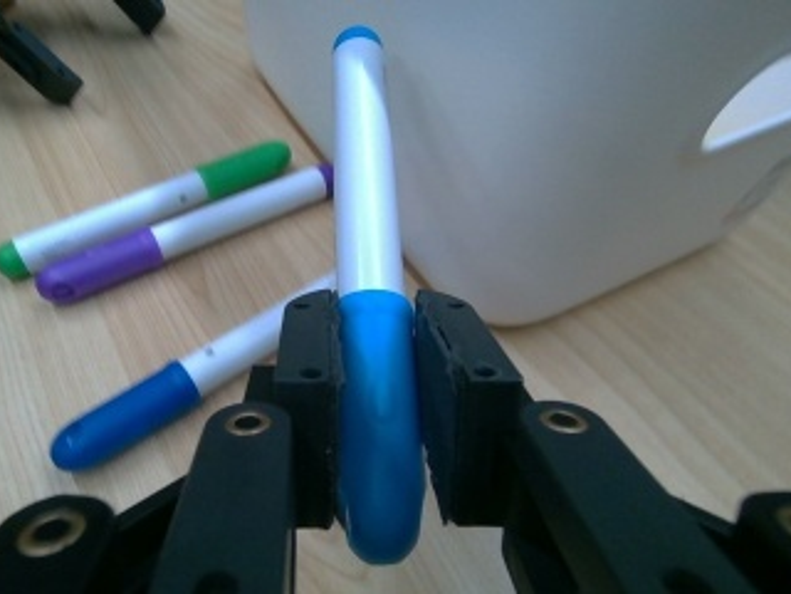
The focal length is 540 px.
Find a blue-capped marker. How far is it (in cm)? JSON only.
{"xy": [144, 409], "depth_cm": 17.4}
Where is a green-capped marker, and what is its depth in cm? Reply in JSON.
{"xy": [253, 167], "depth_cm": 24.8}
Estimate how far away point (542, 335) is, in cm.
21.4
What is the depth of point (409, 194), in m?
0.20
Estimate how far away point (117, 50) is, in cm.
33.2
